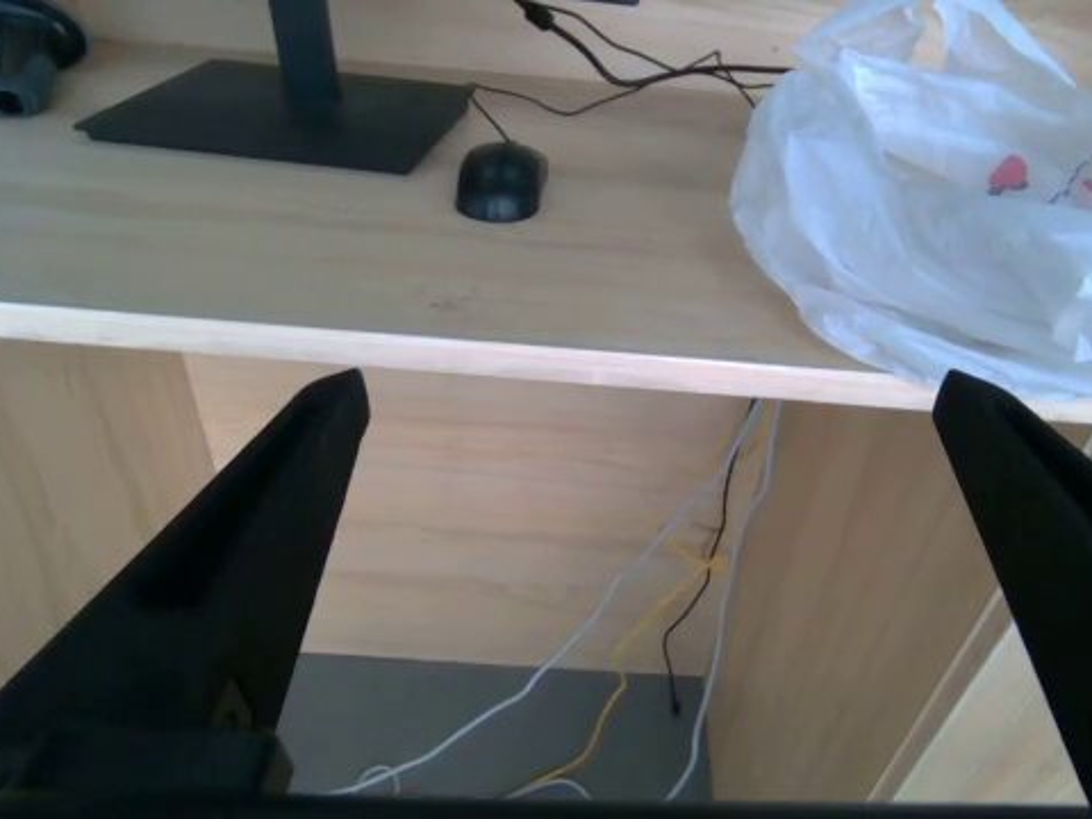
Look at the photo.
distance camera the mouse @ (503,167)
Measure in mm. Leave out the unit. 461
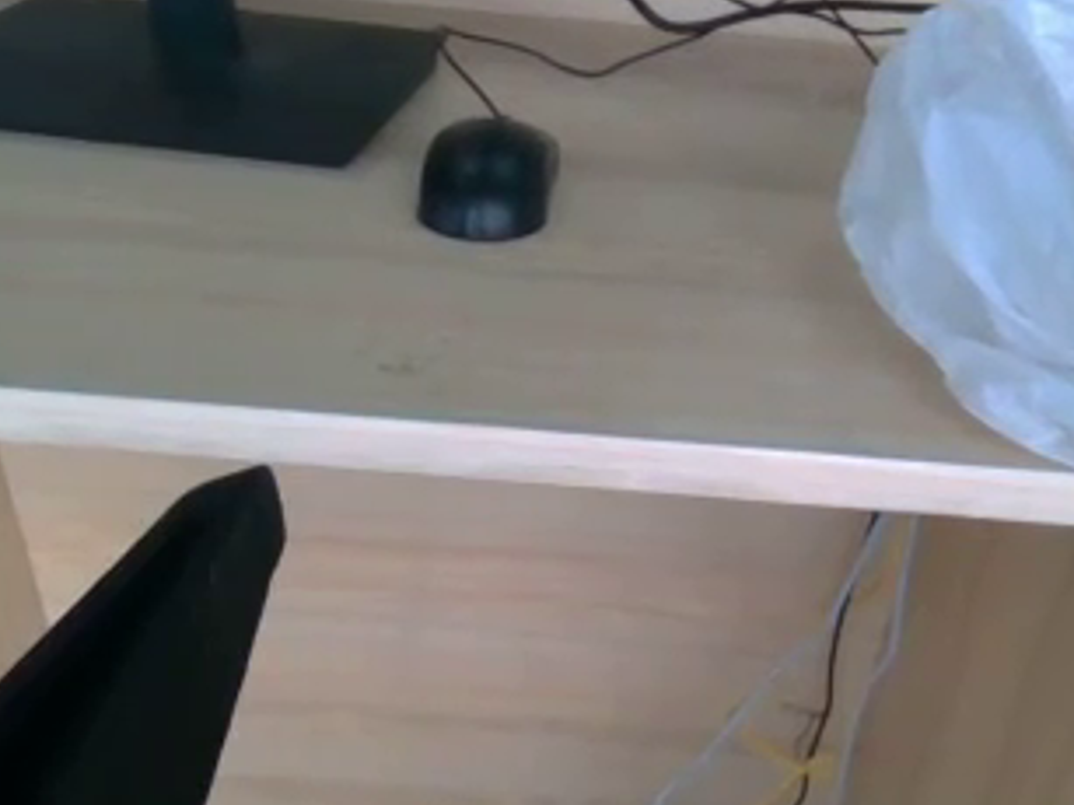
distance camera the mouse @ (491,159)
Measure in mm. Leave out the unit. 461
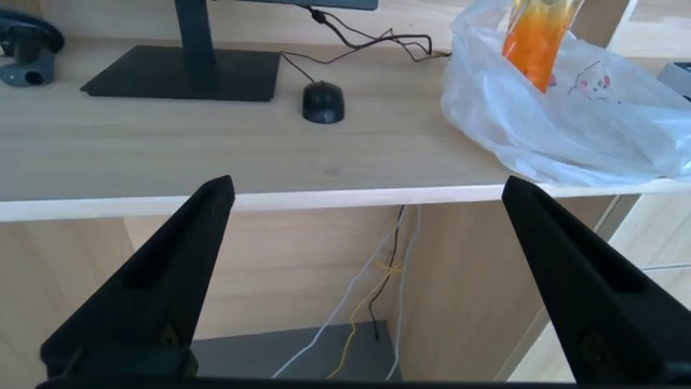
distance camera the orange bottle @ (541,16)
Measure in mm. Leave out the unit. 396
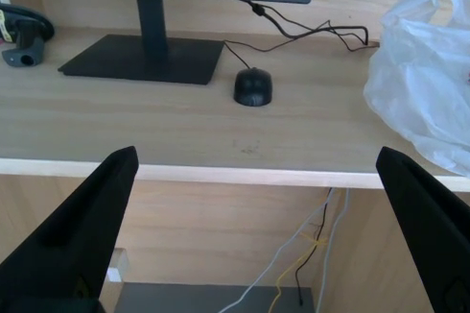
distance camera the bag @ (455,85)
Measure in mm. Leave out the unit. 300
